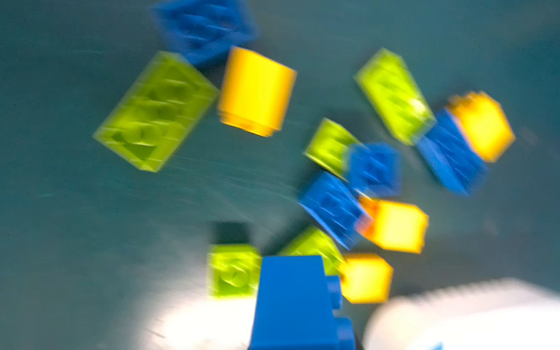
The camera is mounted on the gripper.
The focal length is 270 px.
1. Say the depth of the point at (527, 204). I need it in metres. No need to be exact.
0.28
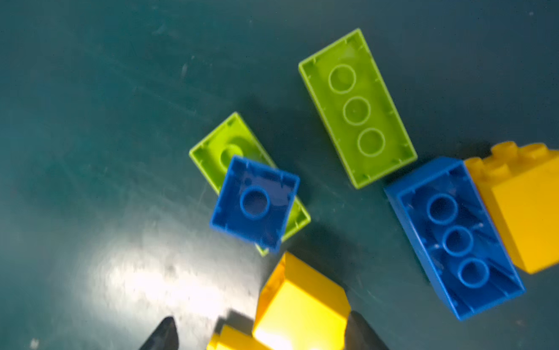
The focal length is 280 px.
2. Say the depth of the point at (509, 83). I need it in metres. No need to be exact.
0.15
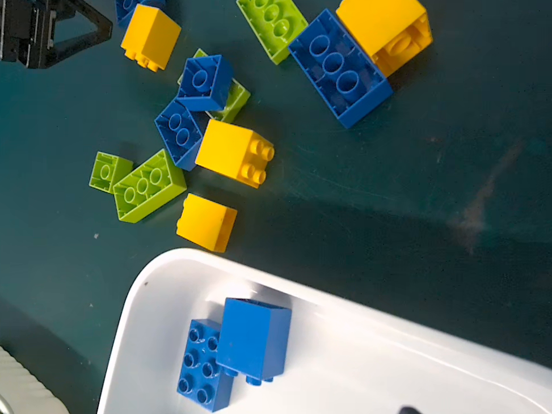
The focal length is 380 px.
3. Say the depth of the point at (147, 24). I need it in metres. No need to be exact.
0.32
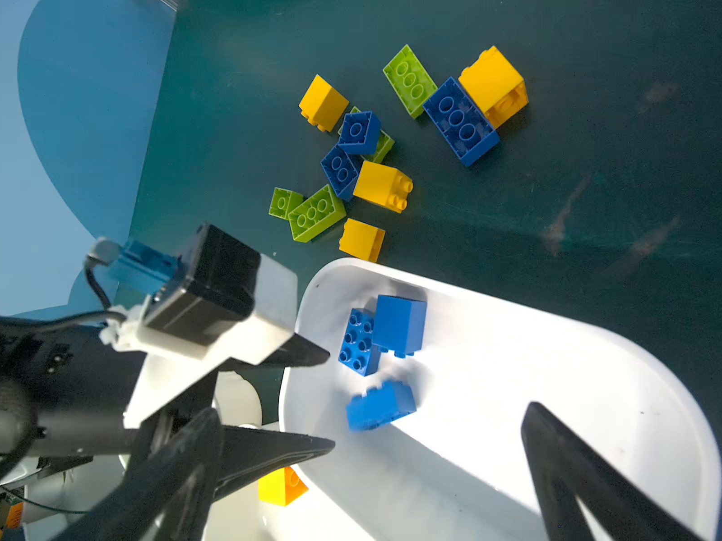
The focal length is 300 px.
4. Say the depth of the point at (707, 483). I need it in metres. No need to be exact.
0.12
